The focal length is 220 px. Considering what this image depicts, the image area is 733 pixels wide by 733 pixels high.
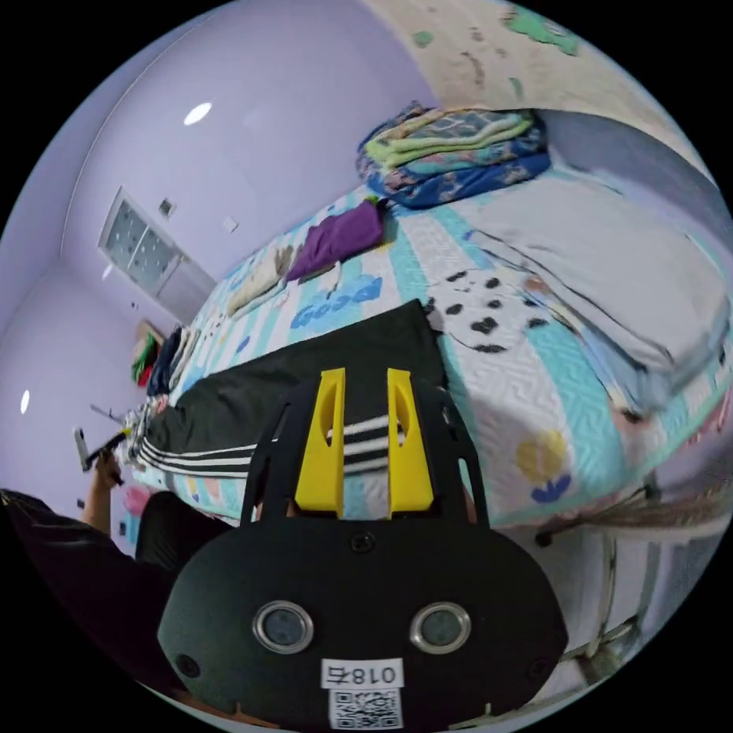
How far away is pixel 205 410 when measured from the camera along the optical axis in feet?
1.46

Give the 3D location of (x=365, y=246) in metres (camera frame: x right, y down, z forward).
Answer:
(-0.002, -0.278, 0.473)

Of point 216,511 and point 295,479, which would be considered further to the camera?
point 216,511

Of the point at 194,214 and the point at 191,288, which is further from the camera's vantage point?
the point at 191,288

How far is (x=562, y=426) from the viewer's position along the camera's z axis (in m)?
0.14

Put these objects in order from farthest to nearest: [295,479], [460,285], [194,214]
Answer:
[194,214] → [460,285] → [295,479]

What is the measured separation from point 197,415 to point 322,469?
57.2cm

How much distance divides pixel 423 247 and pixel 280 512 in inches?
18.33

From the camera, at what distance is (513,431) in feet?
0.54

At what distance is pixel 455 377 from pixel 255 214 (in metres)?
1.53

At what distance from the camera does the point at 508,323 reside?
0.23m

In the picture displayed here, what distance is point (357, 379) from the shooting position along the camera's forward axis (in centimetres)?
27.9

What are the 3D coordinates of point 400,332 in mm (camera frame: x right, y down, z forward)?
(45, -44, 282)

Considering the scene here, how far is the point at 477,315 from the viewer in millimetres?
257

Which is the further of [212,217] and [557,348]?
[212,217]

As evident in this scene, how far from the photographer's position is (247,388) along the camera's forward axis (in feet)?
1.29

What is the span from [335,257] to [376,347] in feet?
1.08

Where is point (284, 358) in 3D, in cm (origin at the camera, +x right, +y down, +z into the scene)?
(-14.6, -1.5, 37.8)

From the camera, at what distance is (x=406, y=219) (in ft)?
1.66

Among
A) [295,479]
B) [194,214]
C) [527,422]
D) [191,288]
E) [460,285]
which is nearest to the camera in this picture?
[295,479]

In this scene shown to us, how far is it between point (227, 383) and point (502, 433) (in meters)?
0.51

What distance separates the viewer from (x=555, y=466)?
0.14 meters

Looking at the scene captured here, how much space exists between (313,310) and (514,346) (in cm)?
37.9
